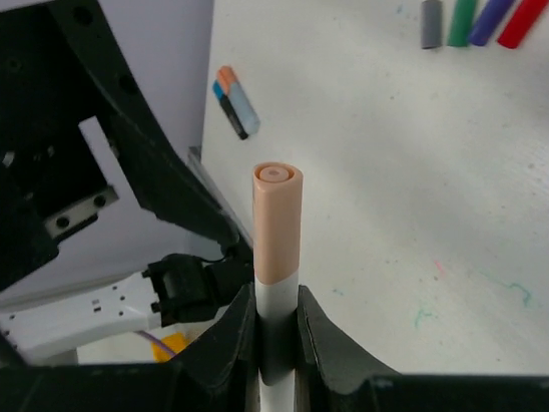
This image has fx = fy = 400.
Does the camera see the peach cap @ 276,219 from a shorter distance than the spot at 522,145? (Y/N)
Y
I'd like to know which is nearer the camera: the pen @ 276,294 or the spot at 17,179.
the pen @ 276,294
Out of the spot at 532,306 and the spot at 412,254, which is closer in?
the spot at 532,306
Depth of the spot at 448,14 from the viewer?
around 25.4 centimetres
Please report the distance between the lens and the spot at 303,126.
around 42.3 centimetres
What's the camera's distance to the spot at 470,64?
around 24.7 centimetres
